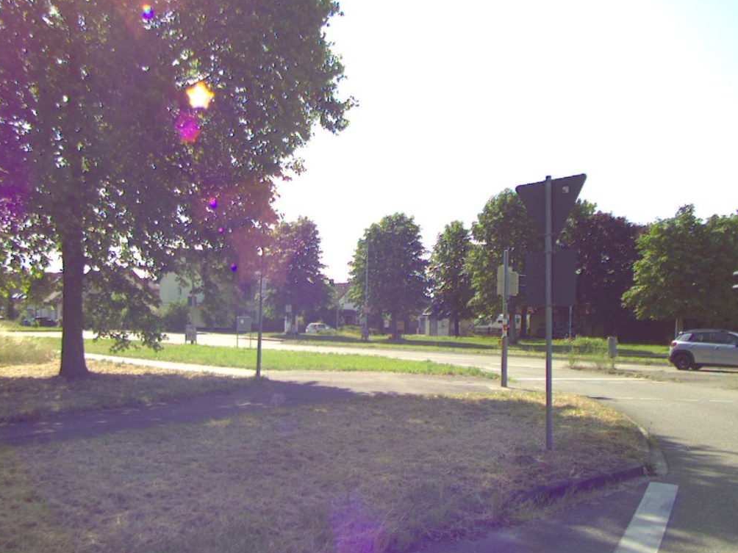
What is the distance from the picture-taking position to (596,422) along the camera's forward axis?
36.2ft

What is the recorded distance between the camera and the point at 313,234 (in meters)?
70.1

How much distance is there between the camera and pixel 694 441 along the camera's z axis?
34.5 feet

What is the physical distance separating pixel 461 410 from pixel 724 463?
4717 mm

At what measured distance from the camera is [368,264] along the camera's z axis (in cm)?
6259

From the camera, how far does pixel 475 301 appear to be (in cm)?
6002

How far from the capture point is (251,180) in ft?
57.5

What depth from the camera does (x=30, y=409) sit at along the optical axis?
1204 cm

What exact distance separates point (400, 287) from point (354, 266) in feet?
15.5

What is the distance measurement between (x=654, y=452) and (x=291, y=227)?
63.8m

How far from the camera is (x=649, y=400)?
1657 centimetres

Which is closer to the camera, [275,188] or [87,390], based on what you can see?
[87,390]

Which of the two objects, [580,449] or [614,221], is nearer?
[580,449]

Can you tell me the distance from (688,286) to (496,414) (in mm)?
46819

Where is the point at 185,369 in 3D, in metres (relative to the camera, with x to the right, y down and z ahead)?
(-6.02, 2.91, 23.29)

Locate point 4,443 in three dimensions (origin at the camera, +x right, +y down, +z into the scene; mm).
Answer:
(-4545, 2001, 8446)

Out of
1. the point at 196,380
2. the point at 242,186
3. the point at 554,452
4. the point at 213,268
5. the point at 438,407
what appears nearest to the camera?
the point at 554,452

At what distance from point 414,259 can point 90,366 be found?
4177cm

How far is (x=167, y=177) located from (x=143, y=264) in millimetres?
3547

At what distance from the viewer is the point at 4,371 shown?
21.6 m

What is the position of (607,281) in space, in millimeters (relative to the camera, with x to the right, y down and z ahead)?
(21386, 584, 71354)

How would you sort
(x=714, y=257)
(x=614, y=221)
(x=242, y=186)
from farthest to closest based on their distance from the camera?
(x=614, y=221), (x=714, y=257), (x=242, y=186)

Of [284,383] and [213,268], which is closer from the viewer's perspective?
[284,383]
